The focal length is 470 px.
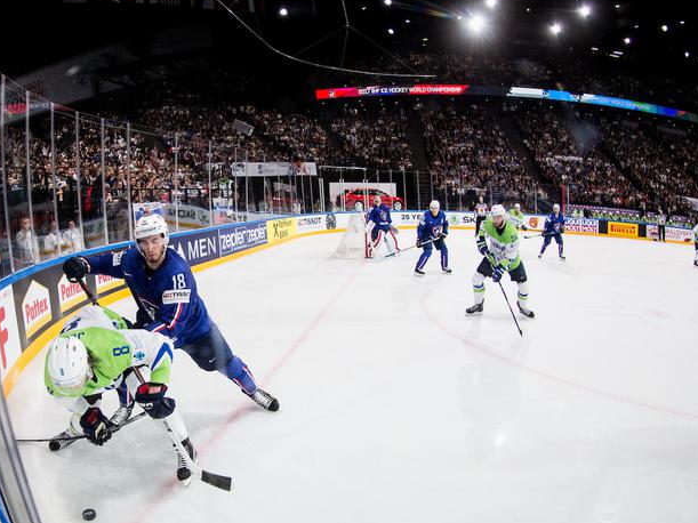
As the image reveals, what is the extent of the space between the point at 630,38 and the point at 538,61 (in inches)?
240

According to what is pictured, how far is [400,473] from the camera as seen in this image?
3.08 m

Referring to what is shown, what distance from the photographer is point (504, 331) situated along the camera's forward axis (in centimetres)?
625

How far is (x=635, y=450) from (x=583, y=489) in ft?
2.45

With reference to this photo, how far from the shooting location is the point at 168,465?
3178 mm

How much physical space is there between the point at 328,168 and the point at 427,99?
13601mm

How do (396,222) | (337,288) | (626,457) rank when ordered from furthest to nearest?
1. (396,222)
2. (337,288)
3. (626,457)

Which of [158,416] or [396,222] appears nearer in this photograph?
[158,416]

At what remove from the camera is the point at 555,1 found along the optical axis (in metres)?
23.6

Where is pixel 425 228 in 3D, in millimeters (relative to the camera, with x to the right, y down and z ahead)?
(1717, -728, 10601)

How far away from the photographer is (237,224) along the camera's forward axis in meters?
13.0

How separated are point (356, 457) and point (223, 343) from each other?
1.30 meters

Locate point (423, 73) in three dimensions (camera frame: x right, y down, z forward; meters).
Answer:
(4.83, -12.20, 30.80)

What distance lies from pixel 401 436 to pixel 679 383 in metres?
3.00

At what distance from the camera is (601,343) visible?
5.81m

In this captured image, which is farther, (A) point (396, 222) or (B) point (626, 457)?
(A) point (396, 222)

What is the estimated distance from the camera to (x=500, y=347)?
5613mm

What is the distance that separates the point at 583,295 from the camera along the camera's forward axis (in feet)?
28.0

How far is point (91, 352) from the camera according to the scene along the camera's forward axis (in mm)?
2509

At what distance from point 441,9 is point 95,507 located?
28588 millimetres

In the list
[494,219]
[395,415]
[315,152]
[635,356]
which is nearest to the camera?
[395,415]

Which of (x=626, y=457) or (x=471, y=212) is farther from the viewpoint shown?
(x=471, y=212)

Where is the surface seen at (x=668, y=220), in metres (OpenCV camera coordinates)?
(13.63, -1.73, 19.92)
